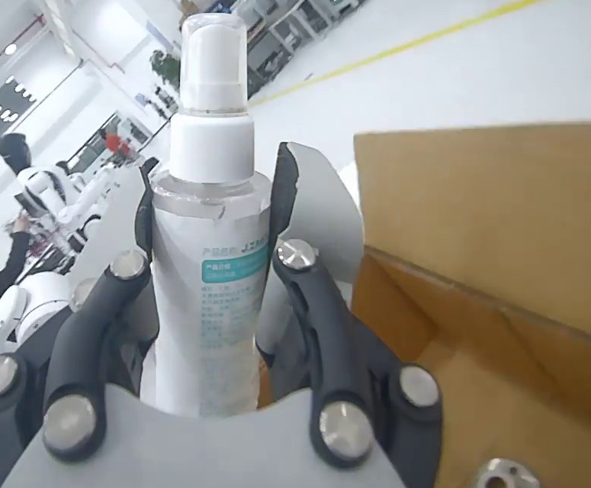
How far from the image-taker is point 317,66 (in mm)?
4108

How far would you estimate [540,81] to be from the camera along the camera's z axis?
1.561 meters

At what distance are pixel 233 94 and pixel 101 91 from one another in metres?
8.206

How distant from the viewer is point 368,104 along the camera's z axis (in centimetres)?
253.7

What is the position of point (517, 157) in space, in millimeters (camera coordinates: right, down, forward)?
(132, -52, 240)

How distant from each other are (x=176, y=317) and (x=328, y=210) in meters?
0.056

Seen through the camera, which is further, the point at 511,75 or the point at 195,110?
the point at 511,75

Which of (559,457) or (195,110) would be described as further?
(559,457)

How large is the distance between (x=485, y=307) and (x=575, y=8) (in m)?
2.078

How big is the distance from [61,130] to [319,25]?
5.451 m

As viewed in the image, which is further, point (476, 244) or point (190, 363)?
point (476, 244)

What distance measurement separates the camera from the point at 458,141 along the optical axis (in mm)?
274

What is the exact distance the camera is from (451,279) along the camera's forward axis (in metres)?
0.323

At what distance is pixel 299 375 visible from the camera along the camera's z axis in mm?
81

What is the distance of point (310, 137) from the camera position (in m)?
2.891

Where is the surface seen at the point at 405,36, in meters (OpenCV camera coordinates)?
(0.865, -1.604, 2.827)

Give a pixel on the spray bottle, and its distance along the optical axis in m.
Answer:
[208,276], 0.106 m

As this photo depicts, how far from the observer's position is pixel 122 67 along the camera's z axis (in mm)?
6425
